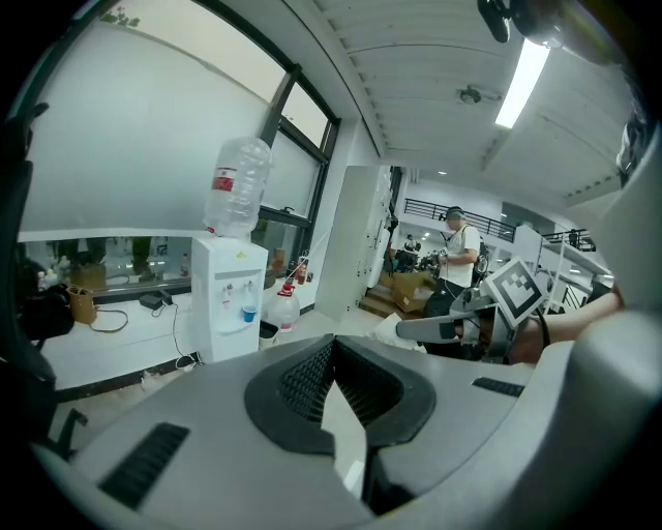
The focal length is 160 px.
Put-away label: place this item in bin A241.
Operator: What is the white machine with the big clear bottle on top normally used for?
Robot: It is normally used for dispensing drinking water.
Operator: I'd like the distance from the camera to the spot near 248,312. (Unit: meters) Return JSON.
Robot: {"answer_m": 0.73}
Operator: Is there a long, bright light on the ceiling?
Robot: Yes, there is.
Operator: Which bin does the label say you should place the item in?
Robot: Bin A241
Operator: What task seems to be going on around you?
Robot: It isn't clear what the task is, but someone's arm is next to a device with a square black-and-white marker in an indoor workspace.
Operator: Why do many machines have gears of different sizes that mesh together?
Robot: Meshing gears of different sizes lets a machine trade speed for turning force, or the other way round.
